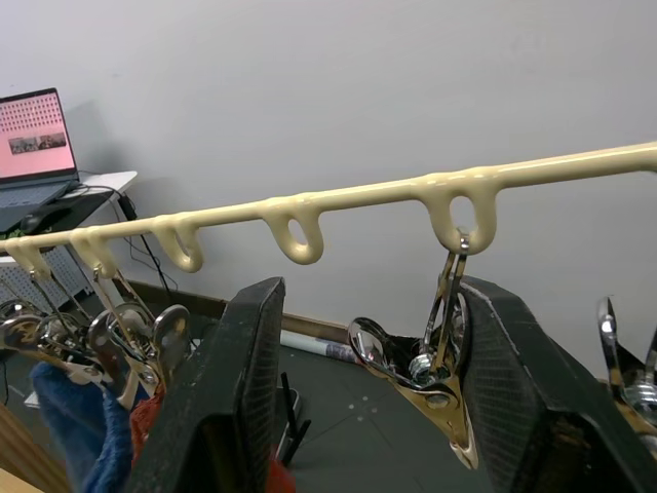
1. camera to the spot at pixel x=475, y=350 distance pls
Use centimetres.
8.5 centimetres
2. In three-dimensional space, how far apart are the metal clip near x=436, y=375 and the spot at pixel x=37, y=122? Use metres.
1.237 metres
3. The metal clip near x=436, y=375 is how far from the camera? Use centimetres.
10.4 centimetres
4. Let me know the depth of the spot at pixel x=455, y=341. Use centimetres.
10.5 centimetres
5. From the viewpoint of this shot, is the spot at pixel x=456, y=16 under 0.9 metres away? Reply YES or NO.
YES
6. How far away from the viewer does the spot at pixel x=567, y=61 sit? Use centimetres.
60.3 centimetres
